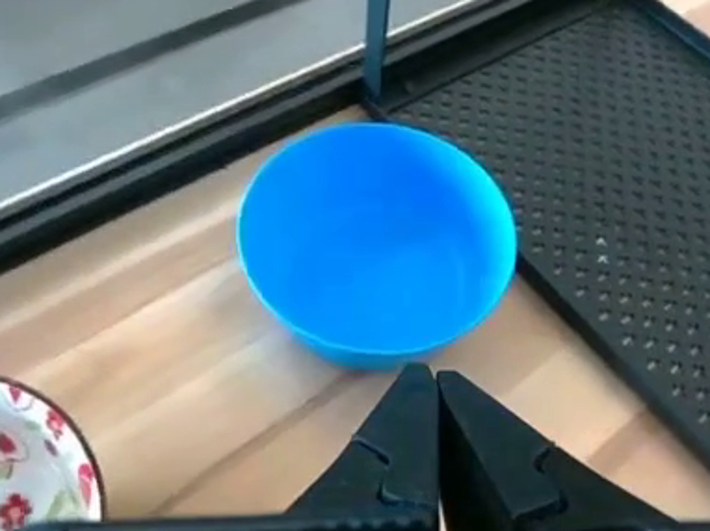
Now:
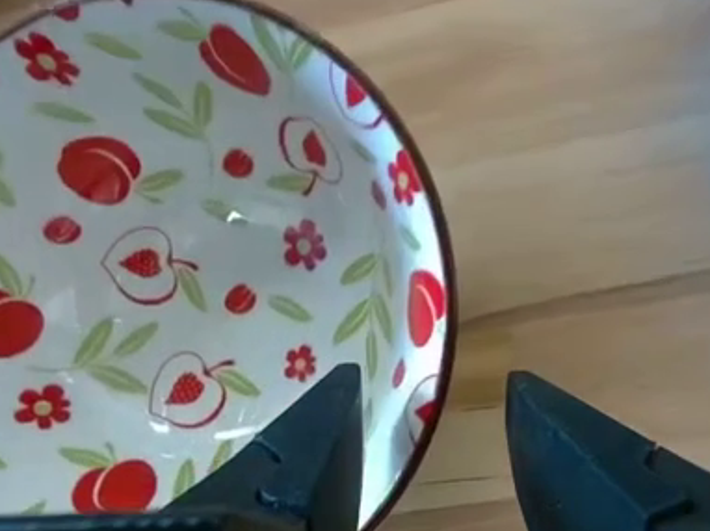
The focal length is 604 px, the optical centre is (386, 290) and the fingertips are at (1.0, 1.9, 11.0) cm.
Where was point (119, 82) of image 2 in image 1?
out of view
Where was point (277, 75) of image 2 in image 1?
out of view
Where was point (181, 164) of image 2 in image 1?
out of view
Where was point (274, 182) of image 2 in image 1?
out of view
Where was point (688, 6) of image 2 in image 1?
[212, 305]
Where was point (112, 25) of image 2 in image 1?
out of view
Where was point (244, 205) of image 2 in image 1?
out of view
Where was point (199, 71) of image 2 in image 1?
out of view
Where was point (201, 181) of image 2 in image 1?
out of view
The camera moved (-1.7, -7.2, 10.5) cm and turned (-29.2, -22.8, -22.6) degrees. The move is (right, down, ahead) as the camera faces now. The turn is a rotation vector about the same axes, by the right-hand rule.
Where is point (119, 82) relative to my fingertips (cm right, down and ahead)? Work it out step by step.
Same point in image 1: out of view, so can't triangulate
Estimated depth ≈ 13.1 cm
Right of the camera = (x − centre x) × depth ÷ focal length = (119 − 386) × 13.1 ÷ 604 = -5.8 cm
Down from the camera = (y − centre y) × depth ÷ focal length = (82 − 290) × 13.1 ÷ 604 = -4.5 cm
From the fingertips = (right, down, depth) − fingertips = (-5.8, -4.5, 13.1) − (1.0, 1.9, 11.0) = (-6.8, -6.4, 2.1) cm
If I closed now, would that point be between the fingertips? no
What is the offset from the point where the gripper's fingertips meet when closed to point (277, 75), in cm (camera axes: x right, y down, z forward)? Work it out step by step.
Same point in image 1: out of view, so can't triangulate
Estimated depth ≈ 12.5 cm
Right of the camera = (x − centre x) × depth ÷ focal length = (277 − 386) × 12.5 ÷ 604 = -2.3 cm
Down from the camera = (y − centre y) × depth ÷ focal length = (75 − 290) × 12.5 ÷ 604 = -4.4 cm
From the fingertips = (right, down, depth) − fingertips = (-2.3, -4.4, 12.5) − (1.0, 1.9, 11.0) = (-3.3, -6.3, 1.5) cm
If I closed now, would that point be between the fingertips? no
